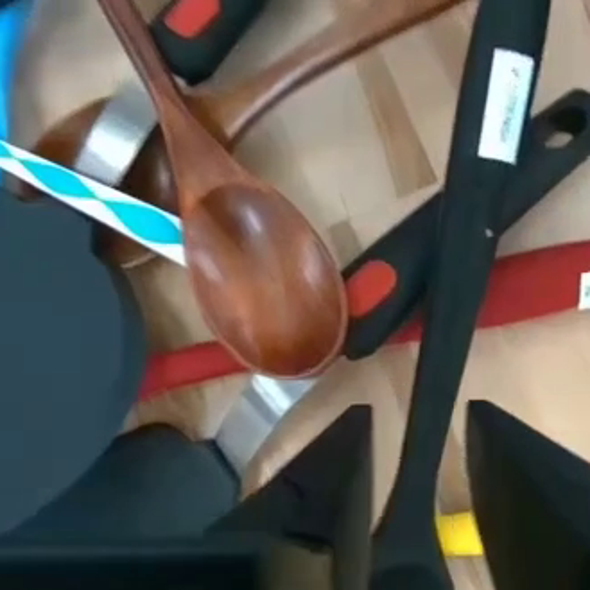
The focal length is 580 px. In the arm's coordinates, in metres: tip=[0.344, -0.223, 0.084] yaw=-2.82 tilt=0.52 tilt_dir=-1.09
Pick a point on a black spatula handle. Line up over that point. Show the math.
Black spatula handle: at (452, 305)
Going straight down, the gripper lands at: (426, 427)
Error right in the picture ≈ 0.008 m
Error up in the picture ≈ 0.033 m
Picture right, in the arm's axes = (cos(yaw), sin(yaw)) = (cos(-2.82), sin(-2.82)) = (-0.949, -0.316)
Picture up, in the arm's axes = (-sin(yaw), cos(yaw)) = (0.316, -0.949)
Move = error right × picture right + error up × picture up = 0.008 × (-0.949, -0.316) + 0.033 × (0.316, -0.949) = (0.003, -0.034) m
New position = tip + move = (0.344, -0.223) + (0.003, -0.034) = (0.347, -0.257) m
Distance to move = √(0.003² + (-0.034)²) = 0.034 m
Lined up before the move (within 0.02 m)? 0.034 ≥ 0.02, so no
